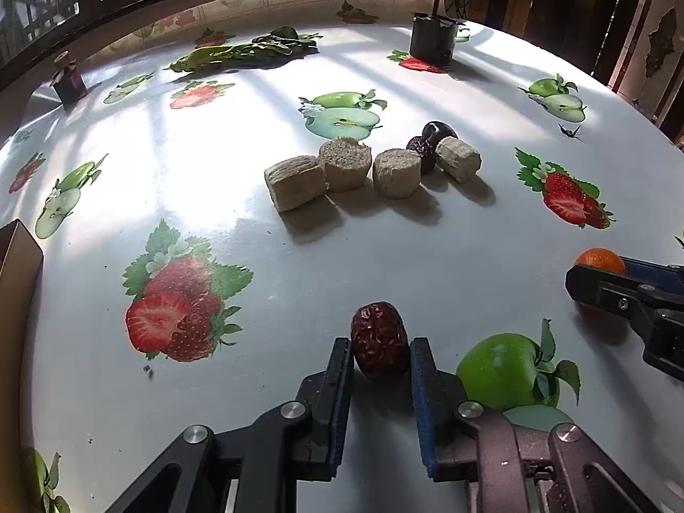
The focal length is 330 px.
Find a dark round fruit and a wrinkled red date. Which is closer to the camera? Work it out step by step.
Dark round fruit: at (438, 133), depth ≈ 20.8 cm
Wrinkled red date: at (379, 339), depth ≈ 11.8 cm
Depths: 11.8 < 20.8
Closer: wrinkled red date
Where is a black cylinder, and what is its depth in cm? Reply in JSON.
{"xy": [432, 38], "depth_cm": 32.6}
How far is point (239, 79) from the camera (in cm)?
29.0
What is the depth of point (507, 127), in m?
0.260
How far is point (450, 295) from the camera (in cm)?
15.4
